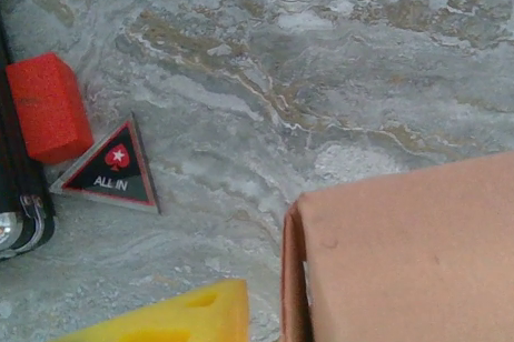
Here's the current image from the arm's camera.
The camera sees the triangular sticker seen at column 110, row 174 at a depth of 273 mm.
